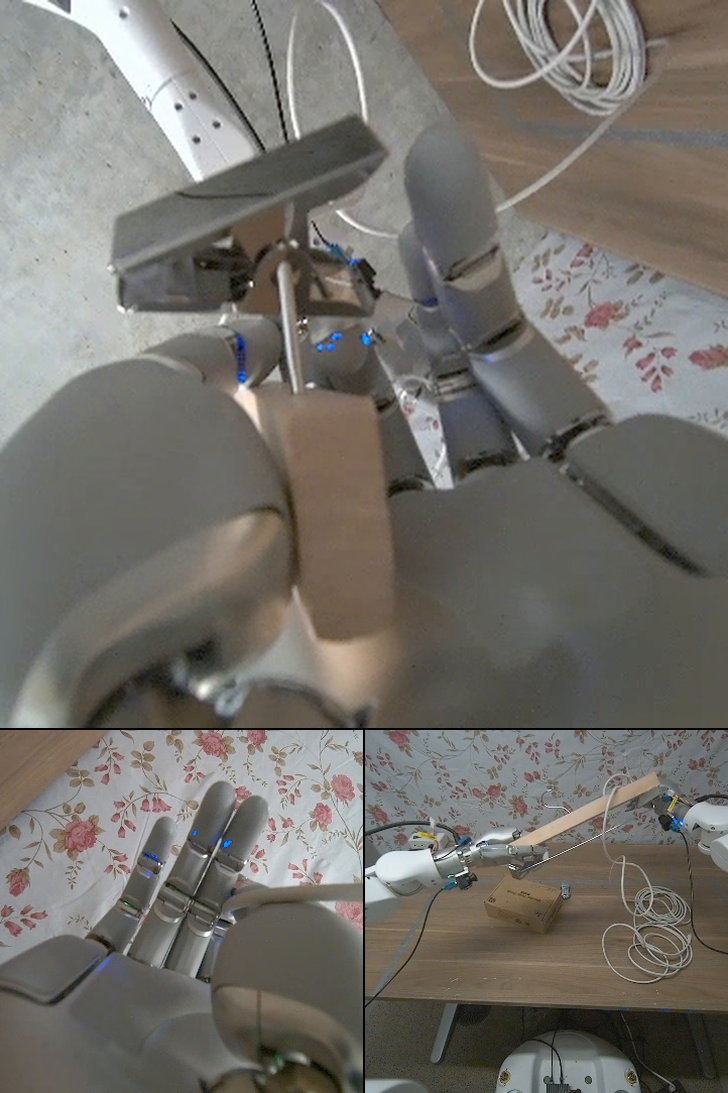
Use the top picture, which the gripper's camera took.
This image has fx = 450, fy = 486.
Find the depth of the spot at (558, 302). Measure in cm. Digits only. 89.2
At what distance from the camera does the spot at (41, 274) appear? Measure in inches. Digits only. 32.9
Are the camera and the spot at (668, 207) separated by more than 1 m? no
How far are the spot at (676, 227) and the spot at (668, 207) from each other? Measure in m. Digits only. 0.035
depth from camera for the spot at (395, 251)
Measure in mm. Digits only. 1023
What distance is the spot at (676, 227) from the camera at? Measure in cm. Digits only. 62.3
